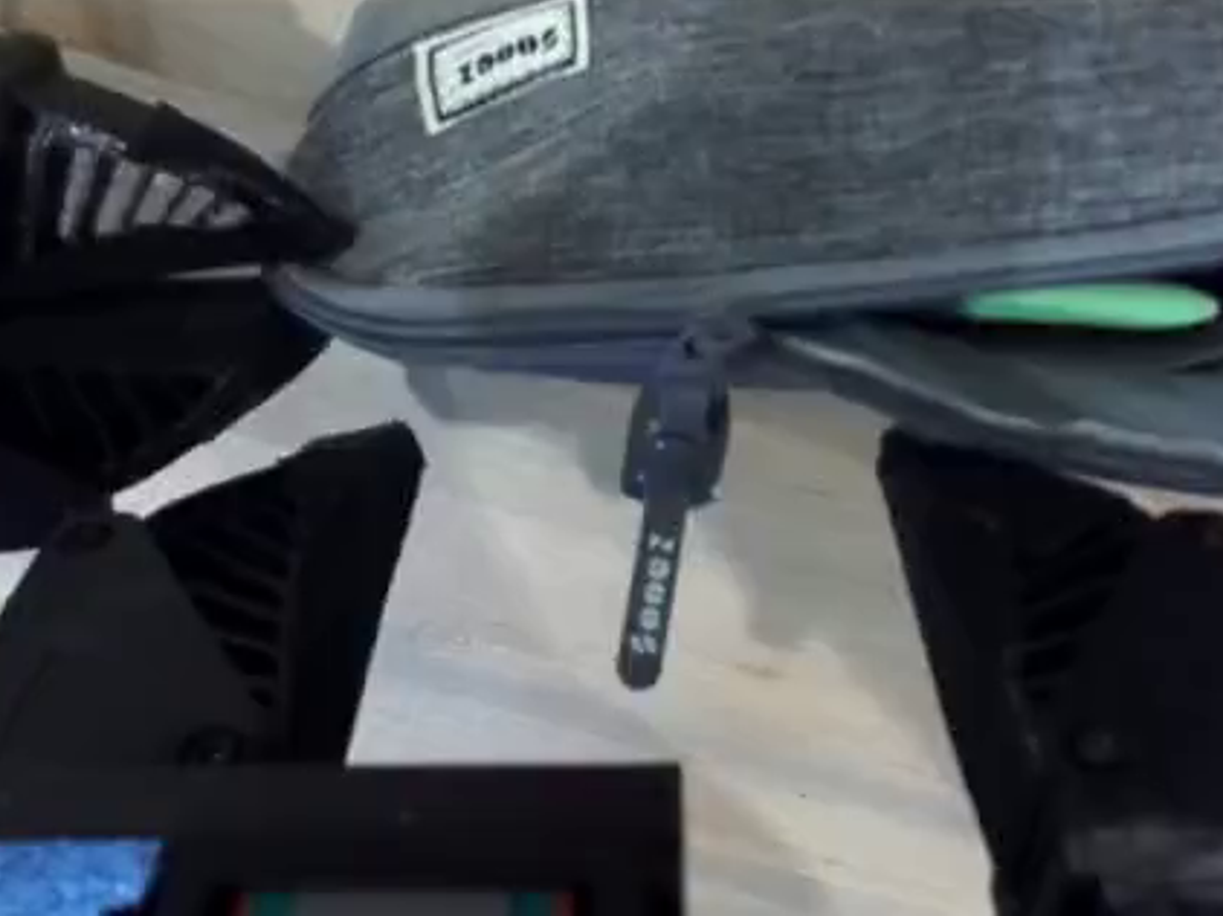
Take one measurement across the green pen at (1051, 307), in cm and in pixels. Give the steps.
Actual span ≈ 5.4 cm
Opposite edges: (957, 307), (1218, 307)
Span in the image = 1218 − 957 = 261 px
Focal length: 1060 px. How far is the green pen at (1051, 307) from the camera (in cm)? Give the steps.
Depth = focal length × actual span ÷ span in the image = 1060 × 5.4 ÷ 261 = 21.9 cm
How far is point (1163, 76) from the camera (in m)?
0.172
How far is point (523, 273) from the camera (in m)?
0.176
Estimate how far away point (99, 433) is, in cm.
19.6
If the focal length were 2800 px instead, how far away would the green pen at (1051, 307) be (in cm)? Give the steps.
Depth = focal length × actual span ÷ span in the image = 2800 × 5.4 ÷ 261 = 57.9 cm
